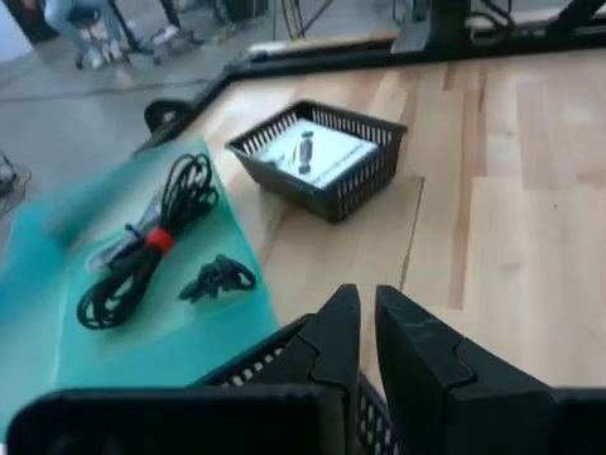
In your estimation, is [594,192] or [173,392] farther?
[594,192]

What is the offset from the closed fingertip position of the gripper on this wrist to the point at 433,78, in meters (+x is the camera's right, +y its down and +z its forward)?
(0.153, -0.213, 0.414)

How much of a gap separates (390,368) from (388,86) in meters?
0.511

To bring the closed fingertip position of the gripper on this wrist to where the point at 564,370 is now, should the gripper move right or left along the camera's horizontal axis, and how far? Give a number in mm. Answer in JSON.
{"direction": "right", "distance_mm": 125}

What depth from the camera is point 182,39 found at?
4.376 metres

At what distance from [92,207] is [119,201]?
0.027 m

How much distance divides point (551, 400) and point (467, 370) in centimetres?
2.8

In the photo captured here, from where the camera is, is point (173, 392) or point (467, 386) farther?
point (467, 386)

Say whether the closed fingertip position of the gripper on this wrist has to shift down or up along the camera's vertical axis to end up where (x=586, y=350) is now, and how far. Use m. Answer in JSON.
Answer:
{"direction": "down", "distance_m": 0.048}

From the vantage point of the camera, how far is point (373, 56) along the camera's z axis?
0.577 meters

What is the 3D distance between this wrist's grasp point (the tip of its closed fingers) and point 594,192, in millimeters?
289

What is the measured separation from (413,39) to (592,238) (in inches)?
15.83

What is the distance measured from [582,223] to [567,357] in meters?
0.115

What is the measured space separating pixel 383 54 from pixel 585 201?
36.5cm

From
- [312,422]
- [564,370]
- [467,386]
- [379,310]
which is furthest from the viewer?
[564,370]

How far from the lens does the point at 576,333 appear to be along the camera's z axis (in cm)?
22.4

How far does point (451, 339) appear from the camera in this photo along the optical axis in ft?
0.235

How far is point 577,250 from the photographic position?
266mm

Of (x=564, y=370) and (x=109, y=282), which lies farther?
(x=109, y=282)

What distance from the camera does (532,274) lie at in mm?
261

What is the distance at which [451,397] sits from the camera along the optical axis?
5.4 cm

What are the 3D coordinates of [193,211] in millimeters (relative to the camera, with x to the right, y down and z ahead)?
(-102, -15, 394)

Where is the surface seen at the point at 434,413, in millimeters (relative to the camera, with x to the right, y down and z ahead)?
(20, 28, 60)

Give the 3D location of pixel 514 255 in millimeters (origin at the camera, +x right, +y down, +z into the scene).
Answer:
(149, 20, 277)

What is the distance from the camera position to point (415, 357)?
0.221ft

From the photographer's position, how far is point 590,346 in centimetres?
21.6

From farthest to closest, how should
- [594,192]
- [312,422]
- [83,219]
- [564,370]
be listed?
[83,219] > [594,192] > [564,370] > [312,422]
